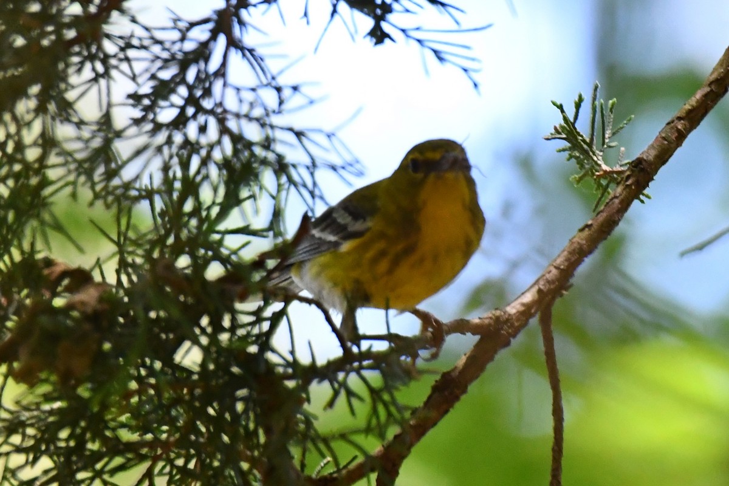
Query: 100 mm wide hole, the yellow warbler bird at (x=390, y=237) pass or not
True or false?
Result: True
